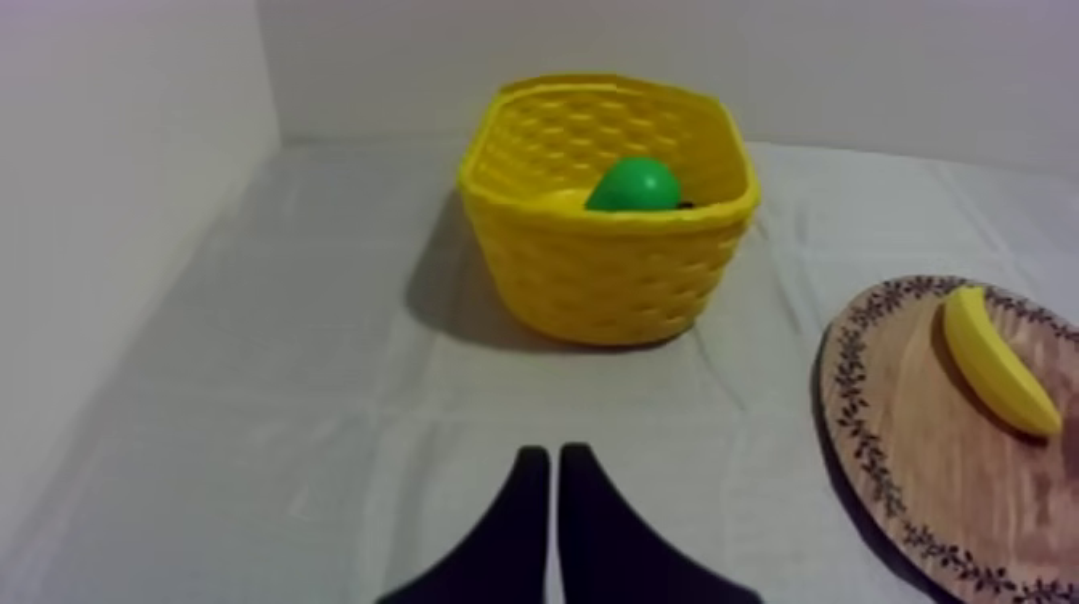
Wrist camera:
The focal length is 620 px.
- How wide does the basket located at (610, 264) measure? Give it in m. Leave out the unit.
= 0.176
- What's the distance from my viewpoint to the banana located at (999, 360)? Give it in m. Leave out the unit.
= 0.335
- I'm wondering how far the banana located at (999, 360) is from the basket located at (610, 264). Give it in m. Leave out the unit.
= 0.279
